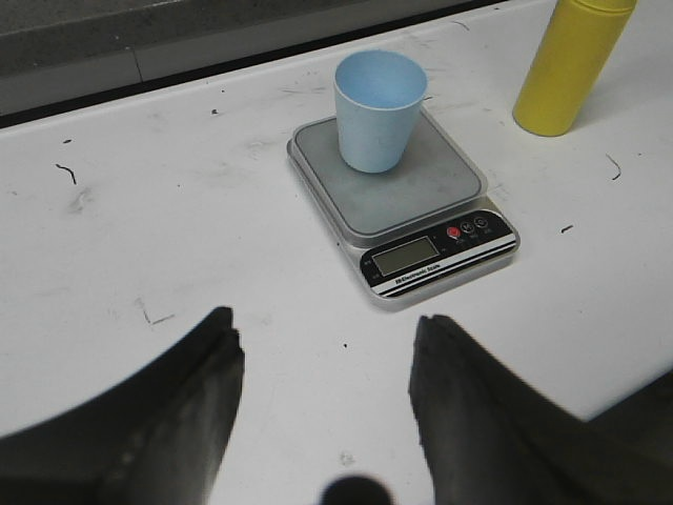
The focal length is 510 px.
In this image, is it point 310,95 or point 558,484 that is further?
point 310,95

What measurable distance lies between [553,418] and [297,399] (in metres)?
0.313

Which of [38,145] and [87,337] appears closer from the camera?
[87,337]

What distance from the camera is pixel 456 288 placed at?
43.4 cm

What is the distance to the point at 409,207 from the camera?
1.440 feet

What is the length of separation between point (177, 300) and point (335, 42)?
39.2 cm

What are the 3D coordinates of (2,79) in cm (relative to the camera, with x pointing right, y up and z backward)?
(-31.8, 14.2, -49.3)

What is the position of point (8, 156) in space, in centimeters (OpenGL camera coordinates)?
(-31.6, 7.0, -50.1)

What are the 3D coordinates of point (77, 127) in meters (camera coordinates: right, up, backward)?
(-0.265, 0.103, -0.530)

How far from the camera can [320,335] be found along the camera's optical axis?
1.318ft

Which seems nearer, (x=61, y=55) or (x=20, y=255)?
(x=20, y=255)

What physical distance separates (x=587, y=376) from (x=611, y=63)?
43.5 cm

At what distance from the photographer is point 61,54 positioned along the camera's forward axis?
497 millimetres

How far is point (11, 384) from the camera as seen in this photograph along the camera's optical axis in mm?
367

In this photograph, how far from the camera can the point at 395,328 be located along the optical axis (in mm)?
408

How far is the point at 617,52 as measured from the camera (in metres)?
0.664

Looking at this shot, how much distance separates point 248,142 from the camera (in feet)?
1.737

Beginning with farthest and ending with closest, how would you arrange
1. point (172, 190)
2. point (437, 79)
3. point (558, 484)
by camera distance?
point (437, 79) → point (172, 190) → point (558, 484)

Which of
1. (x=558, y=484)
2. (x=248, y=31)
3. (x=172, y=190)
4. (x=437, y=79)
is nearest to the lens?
(x=558, y=484)

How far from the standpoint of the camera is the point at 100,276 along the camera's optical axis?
424mm

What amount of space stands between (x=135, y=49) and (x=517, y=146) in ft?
1.339

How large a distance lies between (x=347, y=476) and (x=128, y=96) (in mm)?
448

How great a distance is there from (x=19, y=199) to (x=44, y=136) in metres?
0.084
